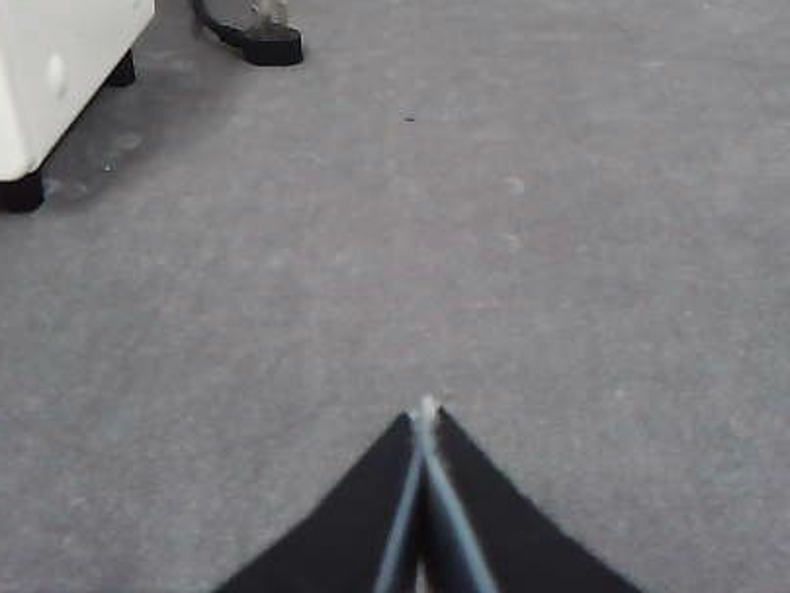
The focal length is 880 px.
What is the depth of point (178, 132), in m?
0.472
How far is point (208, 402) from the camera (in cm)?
30.1
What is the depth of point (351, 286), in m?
0.360
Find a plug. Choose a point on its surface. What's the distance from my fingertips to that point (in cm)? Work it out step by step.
Where the fingertips would meet: pixel (429, 431), depth ≈ 13.4 cm
Plug: pixel (268, 44), depth ≈ 55.7 cm
Ahead = object depth - fingertip depth = 55.7 - 13.4 = 42.3 cm
Right of the fingertips ≈ -10.2 cm
Down from the fingertips ≈ -16.3 cm
Total distance = √(ahead² + right² + down²) = √(42.3² + (-10.2)² + (-16.3)²) = 46.5 cm
